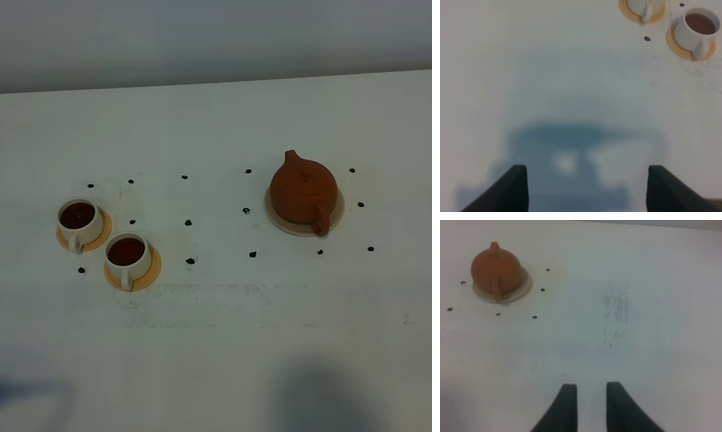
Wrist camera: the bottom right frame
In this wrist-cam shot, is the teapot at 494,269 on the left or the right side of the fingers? Left
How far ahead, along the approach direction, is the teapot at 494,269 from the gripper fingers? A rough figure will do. ~36 centimetres
